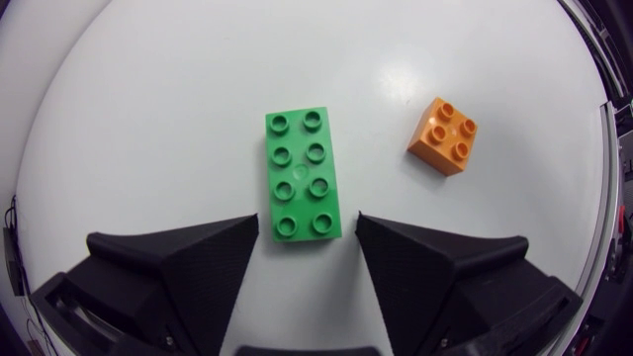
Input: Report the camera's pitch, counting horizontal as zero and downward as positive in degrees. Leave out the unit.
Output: 82
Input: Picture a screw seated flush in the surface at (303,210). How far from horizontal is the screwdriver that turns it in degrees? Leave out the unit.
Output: 88
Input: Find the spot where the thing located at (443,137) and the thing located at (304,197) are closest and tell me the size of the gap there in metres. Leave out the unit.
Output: 0.04
